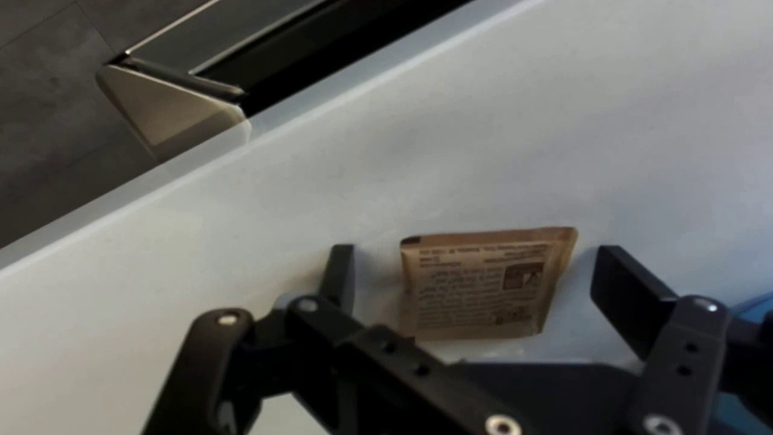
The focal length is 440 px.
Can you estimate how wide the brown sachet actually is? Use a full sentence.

The brown sachet measures 0.053 metres across.

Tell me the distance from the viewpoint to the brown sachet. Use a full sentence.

Looking through the camera, the brown sachet is about 0.153 metres away.

